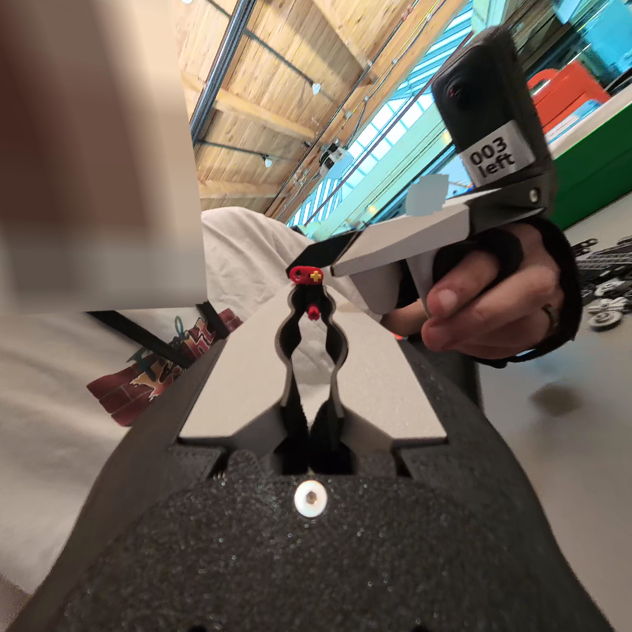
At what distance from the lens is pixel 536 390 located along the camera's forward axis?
200 mm

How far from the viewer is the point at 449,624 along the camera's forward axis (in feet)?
0.120

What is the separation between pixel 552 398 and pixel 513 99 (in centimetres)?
19.2

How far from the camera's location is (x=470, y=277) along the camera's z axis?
13.6 cm

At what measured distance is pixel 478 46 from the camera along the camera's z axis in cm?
14.6

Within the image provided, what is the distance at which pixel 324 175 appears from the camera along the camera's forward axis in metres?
4.921

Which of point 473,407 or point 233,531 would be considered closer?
point 233,531

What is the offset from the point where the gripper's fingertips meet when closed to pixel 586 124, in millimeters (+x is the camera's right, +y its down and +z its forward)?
(384, -256, 224)

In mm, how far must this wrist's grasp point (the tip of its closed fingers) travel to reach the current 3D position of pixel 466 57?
160

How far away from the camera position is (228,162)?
4046mm

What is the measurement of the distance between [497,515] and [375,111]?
591.4 centimetres

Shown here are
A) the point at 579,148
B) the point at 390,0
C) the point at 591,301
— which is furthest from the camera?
the point at 390,0

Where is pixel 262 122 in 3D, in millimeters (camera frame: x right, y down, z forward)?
(-692, -2522, 3453)

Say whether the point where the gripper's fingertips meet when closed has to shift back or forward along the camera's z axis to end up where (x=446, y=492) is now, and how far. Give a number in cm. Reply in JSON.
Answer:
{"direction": "back", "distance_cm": 9.9}

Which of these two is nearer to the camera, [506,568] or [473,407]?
[506,568]

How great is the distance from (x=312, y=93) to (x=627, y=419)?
16.952 feet

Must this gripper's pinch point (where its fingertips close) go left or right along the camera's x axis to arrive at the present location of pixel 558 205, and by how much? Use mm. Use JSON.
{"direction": "right", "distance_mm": 380}

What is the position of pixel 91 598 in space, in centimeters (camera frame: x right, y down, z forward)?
(-3.3, 4.1, 3.9)

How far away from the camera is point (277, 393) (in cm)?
7.5

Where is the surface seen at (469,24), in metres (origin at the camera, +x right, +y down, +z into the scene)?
(2.761, -5.235, 4.757)

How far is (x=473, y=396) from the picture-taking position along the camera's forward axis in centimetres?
23.3

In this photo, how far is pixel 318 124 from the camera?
15.490 feet

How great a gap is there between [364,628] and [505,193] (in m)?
0.149

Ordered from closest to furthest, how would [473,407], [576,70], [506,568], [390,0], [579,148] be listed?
[506,568] < [473,407] < [579,148] < [576,70] < [390,0]

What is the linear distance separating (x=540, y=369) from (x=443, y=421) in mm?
211

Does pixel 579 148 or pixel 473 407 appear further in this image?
pixel 579 148

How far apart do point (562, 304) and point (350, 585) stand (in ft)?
0.663
